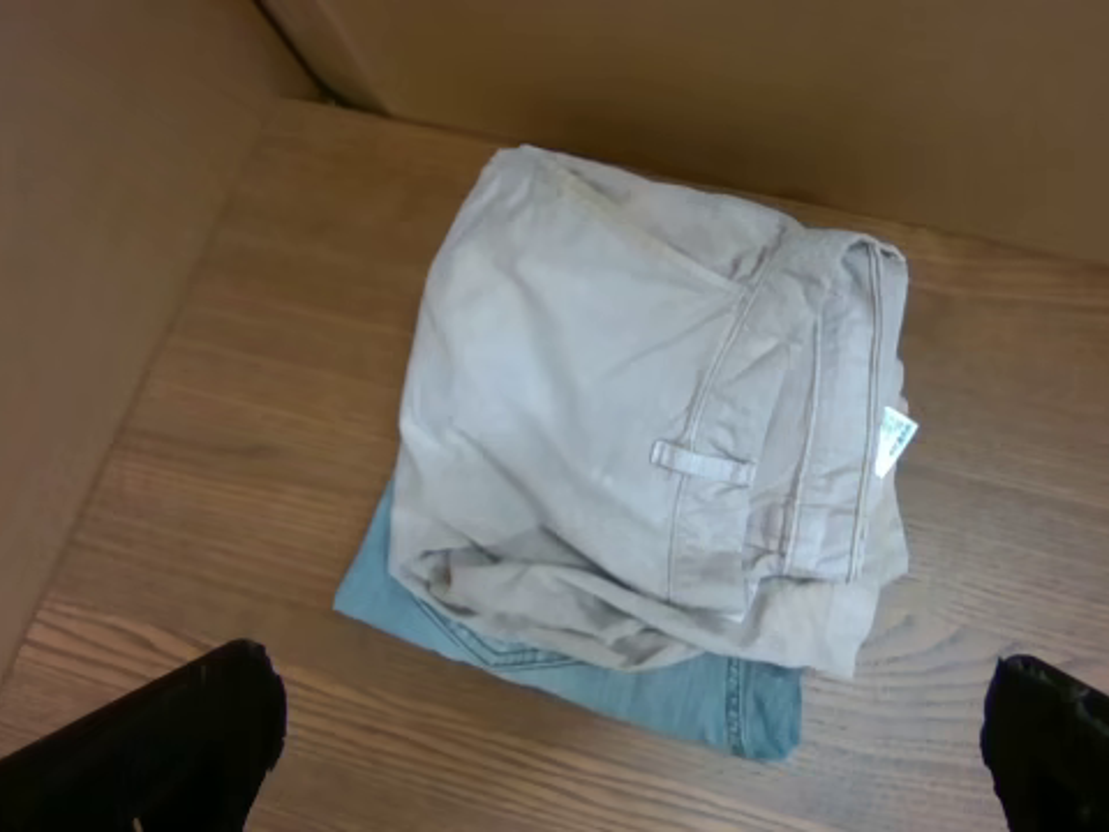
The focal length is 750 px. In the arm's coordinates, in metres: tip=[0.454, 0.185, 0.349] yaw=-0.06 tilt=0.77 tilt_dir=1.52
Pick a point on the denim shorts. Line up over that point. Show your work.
Denim shorts: pixel (583, 676)
Going straight down, the gripper lands at: (637, 669)
Offset right in the image: about -0.029 m
Offset up in the image: about -0.004 m
Image right, in the arm's axes = (cos(yaw), sin(yaw)) = (cos(-0.06), sin(-0.06)) = (0.998, -0.060)
Image up, in the arm's axes = (-sin(yaw), cos(yaw)) = (0.060, 0.998)
Move = offset right * image right + offset up * image up = -0.029 * (0.998, -0.060) + (-0.004) * (0.060, 0.998) = (-0.029, -0.002) m
New position = tip + move = (0.454, 0.185) + (-0.029, -0.002) = (0.425, 0.183) m
Distance to move = sqrt((-0.029)^2 + (-0.002)^2) = 0.029 m
Lined up to begin with (within 0.02 m)? 0.029 >= 0.02, so no
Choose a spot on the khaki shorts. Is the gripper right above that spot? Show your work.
Khaki shorts: pixel (631, 440)
Going straight down, the gripper lands at: (637, 669)
Offset right in the image: about -0.004 m
Offset up in the image: about 0.116 m
Image right, in the arm's axes = (cos(yaw), sin(yaw)) = (cos(-0.06), sin(-0.06)) = (0.998, -0.060)
Image up, in the arm's axes = (-sin(yaw), cos(yaw)) = (0.060, 0.998)
Move = offset right * image right + offset up * image up = -0.004 * (0.998, -0.060) + 0.116 * (0.060, 0.998) = (0.003, 0.116) m
New position = tip + move = (0.454, 0.185) + (0.003, 0.116) = (0.457, 0.301) m
Distance to move = sqrt(0.003^2 + 0.116^2) = 0.116 m
Lined up (within 0.02 m)? 0.116 >= 0.02, so no
